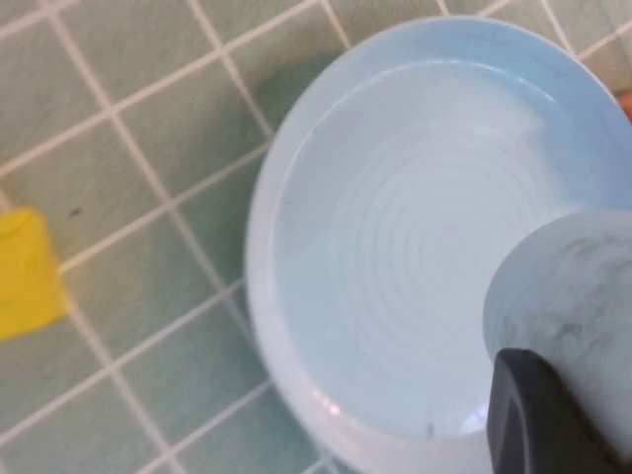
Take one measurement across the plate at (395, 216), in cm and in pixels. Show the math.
Physical size ~ 18.8 cm
Edge pixels: (311, 435), (530, 32)
Size in the image = sqrt((530 - 311)**2 + (435 - 32)**2) = 459 px
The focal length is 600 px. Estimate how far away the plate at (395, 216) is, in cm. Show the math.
Distance from the camera = focal length * physical size / size in the image = 600 * 18.8 / 459 = 24.6 cm
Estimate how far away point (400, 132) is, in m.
0.251
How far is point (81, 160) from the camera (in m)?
0.217
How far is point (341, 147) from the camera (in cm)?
24.2
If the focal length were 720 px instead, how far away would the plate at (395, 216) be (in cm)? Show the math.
Distance from the camera = focal length * physical size / size in the image = 720 * 18.8 / 459 = 29.5 cm
